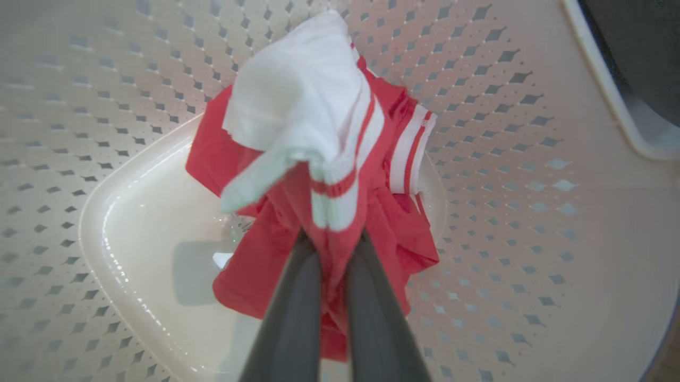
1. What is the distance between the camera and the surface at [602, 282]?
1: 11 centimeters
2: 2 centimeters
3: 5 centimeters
1
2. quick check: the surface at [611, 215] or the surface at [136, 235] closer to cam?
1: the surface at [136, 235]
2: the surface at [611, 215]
2
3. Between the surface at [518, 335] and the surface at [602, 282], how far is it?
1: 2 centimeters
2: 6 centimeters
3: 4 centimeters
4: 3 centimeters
3
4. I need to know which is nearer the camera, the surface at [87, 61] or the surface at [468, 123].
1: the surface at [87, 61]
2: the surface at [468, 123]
1
